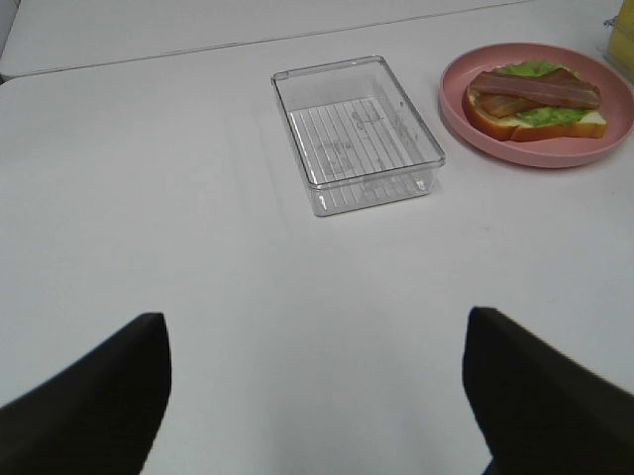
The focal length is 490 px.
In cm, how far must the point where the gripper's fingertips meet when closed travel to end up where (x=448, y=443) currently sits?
26.4

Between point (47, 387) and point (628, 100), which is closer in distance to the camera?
point (47, 387)

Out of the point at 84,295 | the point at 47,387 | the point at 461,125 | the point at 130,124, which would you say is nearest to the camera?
the point at 47,387

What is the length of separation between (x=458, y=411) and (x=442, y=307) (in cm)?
8.5

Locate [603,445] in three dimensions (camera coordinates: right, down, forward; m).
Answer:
(0.040, 0.032, 0.068)

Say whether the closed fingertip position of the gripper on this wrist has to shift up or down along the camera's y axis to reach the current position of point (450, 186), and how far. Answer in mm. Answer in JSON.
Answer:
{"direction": "up", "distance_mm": 62}

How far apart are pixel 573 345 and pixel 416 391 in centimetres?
13.0

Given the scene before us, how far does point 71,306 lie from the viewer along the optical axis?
0.42 m

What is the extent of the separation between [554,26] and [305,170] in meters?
0.48

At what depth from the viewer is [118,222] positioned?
1.569 ft

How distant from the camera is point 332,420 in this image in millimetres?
348

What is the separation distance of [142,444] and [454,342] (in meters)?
0.32

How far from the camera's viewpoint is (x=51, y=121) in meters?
0.59

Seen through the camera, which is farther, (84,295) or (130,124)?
(130,124)

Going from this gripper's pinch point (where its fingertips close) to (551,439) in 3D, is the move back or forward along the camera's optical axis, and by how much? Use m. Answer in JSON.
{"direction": "back", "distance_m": 0.038}

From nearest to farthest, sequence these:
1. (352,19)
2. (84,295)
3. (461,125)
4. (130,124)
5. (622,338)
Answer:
(622,338) → (84,295) → (461,125) → (130,124) → (352,19)

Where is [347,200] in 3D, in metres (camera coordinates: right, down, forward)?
(0.031, -0.015, 0.472)

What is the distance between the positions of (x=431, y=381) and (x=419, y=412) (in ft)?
0.08

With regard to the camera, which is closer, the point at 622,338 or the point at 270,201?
the point at 622,338

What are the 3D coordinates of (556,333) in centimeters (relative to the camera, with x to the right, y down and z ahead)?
(19.0, 9.3, 38.8)

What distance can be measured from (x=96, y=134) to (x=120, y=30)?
0.791 ft

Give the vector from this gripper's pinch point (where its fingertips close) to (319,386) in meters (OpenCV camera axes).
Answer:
(0.003, 0.095, 0.244)

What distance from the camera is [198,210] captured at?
1.595 ft

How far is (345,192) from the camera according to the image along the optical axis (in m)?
0.46

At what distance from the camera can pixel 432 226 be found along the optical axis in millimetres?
466

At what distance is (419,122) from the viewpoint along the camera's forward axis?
0.49m

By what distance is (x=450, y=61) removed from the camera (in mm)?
652
